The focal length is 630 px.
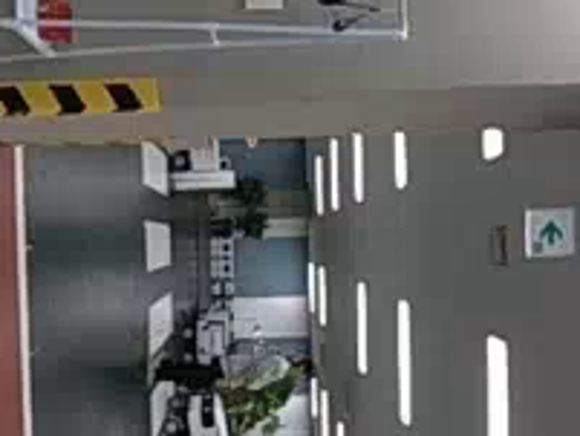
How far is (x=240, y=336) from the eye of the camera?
35.888 feet

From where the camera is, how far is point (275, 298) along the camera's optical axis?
35.955 feet

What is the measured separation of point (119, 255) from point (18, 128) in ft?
9.724

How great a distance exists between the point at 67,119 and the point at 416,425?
503.7cm

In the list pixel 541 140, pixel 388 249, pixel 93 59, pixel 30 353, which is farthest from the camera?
pixel 388 249

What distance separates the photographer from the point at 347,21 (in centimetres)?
176.3

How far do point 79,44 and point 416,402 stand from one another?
16.956 ft

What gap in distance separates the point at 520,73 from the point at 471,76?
0.521ft

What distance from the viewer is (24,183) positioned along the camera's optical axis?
303.4 cm

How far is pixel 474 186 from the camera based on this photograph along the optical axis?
4.596 m

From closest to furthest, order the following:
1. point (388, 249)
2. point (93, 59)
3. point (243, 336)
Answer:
point (93, 59), point (388, 249), point (243, 336)

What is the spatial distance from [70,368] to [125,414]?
157.5cm

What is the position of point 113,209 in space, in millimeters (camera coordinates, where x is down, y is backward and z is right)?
(-70, -5040, -1452)

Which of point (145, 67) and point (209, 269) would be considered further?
point (209, 269)

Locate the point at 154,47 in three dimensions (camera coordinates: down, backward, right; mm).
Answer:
(-528, -1937, -425)

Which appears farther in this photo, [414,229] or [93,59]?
[414,229]

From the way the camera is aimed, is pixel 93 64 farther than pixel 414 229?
No

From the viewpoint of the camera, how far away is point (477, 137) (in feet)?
14.755

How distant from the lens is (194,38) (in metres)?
2.023

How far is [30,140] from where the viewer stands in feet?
8.463

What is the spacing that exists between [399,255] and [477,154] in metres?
2.455

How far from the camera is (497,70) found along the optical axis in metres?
2.117

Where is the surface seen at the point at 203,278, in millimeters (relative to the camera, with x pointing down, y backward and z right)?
(1080, -10965, -1550)
